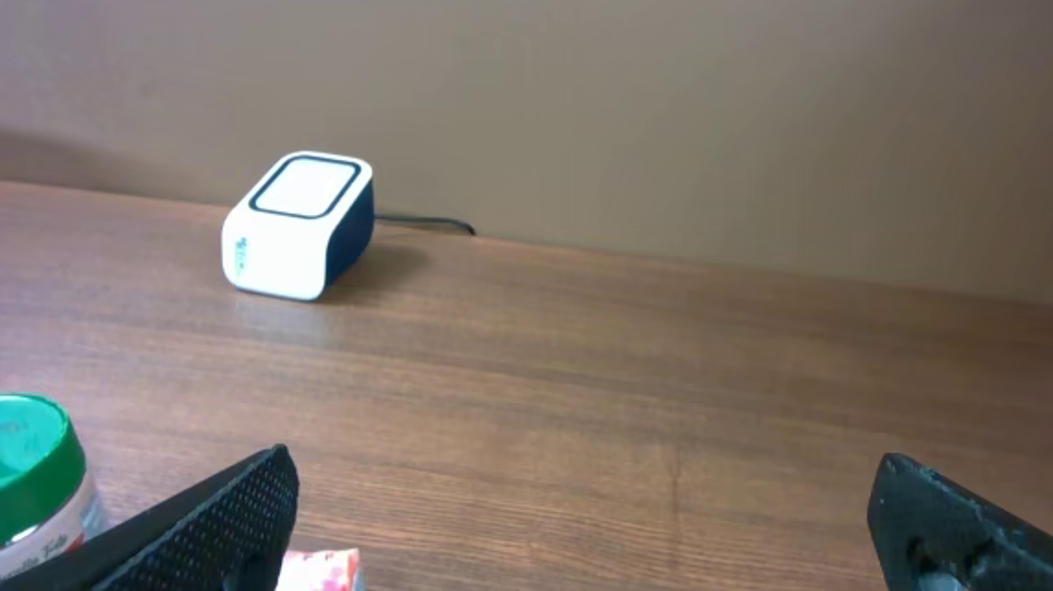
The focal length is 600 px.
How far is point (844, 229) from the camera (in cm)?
62.6
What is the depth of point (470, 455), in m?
0.351
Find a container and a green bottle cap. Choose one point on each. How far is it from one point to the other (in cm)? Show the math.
Container: at (50, 505), depth ~ 21.5 cm
Green bottle cap: at (43, 457), depth ~ 21.3 cm
Gap in the image plane ~ 1.8 cm
Depth gap = 21.5 - 21.3 = 0.2 cm
Straight-line distance = sqrt(gap in the image plane**2 + depth gap**2) = sqrt(1.8**2 + 0.2**2) = 1.8 cm
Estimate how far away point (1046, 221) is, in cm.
61.0
